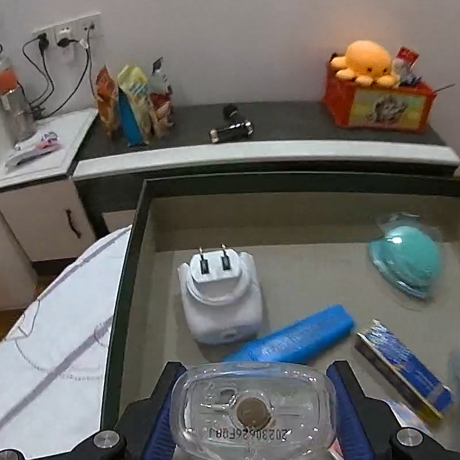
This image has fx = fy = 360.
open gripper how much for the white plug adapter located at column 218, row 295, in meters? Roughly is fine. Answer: Roughly 0.05 meters.
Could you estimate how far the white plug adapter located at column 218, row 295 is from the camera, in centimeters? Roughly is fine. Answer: Roughly 21 centimeters.
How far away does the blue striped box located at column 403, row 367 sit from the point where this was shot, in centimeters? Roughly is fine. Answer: Roughly 20 centimeters.
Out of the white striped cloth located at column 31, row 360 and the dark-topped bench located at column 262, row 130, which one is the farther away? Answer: The dark-topped bench.
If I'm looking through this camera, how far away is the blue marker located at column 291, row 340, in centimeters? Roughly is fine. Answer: Roughly 21 centimeters.
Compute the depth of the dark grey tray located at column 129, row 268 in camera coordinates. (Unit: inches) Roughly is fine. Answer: Roughly 8 inches.
